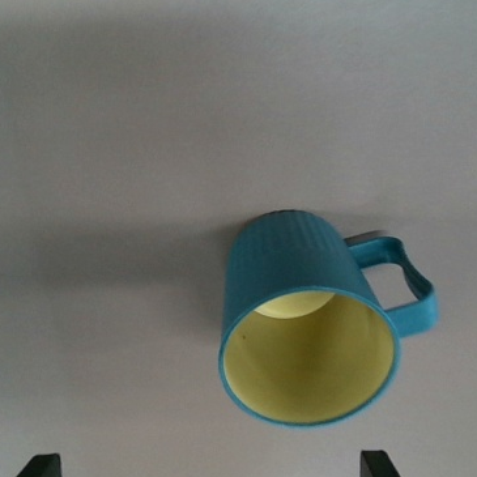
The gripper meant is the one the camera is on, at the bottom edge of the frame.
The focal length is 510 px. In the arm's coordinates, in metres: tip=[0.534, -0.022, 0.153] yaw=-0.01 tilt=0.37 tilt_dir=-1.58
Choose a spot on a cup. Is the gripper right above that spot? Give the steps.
Cup: pixel (310, 352)
Where the gripper would land: (222, 262)
Offset right in the image ≈ 0.049 m
Offset up in the image ≈ -0.046 m
Image right, in the arm's axes = (cos(yaw), sin(yaw)) = (cos(-0.01), sin(-0.01)) = (1.000, -0.010)
Image up, in the arm's axes = (-sin(yaw), cos(yaw)) = (0.010, 1.000)
Move = offset right × image right + offset up × image up = 0.049 × (1.000, -0.010) + (-0.046) × (0.010, 1.000) = (0.049, -0.046) m
New position = tip + move = (0.534, -0.022) + (0.049, -0.046) = (0.583, -0.068) m
Distance to move = √(0.049² + (-0.046)²) = 0.067 m
Lined up (within 0.02 m)? 0.067 ≥ 0.02, so no
